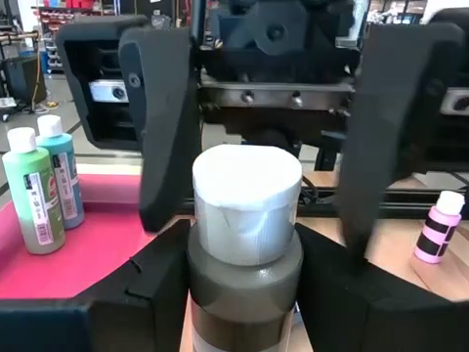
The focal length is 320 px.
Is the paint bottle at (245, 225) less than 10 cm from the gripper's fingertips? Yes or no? yes
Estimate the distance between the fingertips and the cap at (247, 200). 4.5 cm
